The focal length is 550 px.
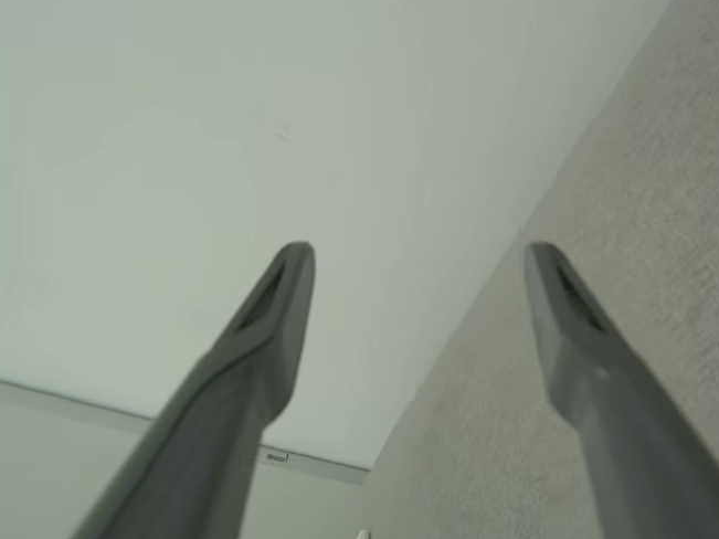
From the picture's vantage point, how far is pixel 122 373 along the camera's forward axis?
3.238 feet

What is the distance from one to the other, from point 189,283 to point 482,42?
0.534 metres

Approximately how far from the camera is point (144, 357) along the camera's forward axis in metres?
0.945

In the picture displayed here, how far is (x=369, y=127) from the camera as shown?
0.606 m

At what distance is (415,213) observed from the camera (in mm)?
671

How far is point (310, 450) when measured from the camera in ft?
3.499

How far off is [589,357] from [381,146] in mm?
563

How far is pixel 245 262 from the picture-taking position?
30.36 inches

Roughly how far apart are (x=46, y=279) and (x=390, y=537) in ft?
2.106

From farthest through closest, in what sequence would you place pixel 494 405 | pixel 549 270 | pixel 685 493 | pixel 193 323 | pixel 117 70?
pixel 193 323 → pixel 117 70 → pixel 494 405 → pixel 549 270 → pixel 685 493

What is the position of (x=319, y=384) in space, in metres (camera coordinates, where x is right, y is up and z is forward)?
(-0.064, -0.191, 0.930)

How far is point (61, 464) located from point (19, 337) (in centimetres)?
22.5

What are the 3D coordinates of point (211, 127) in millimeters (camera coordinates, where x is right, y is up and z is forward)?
(-173, 168, 642)

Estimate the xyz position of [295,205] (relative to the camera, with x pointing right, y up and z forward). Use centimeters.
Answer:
(-8.1, 8.2, 69.5)

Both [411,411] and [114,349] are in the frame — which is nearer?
[411,411]

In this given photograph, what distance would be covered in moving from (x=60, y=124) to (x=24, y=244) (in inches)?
9.11

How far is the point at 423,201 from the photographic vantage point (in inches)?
25.92

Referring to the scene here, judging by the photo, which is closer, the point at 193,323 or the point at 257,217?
the point at 257,217

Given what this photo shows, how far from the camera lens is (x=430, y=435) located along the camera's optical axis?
1.668 feet

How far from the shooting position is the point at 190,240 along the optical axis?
762mm

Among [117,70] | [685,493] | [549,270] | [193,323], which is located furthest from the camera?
[193,323]

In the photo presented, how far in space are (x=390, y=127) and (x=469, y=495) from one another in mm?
391

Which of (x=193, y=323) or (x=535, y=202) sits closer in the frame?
(x=535, y=202)
